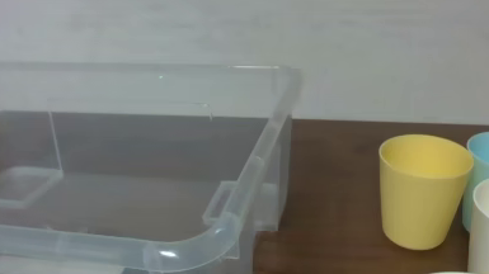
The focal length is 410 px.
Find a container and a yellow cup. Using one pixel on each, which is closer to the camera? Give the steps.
Container: pixel (111, 192), depth ≈ 44.1 cm
Yellow cup: pixel (427, 163), depth ≈ 36.3 cm
Compare the depths: 36.3 < 44.1
Closer to the camera: yellow cup
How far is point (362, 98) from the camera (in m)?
0.577
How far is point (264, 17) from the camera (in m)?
0.528
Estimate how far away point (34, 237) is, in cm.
18.4
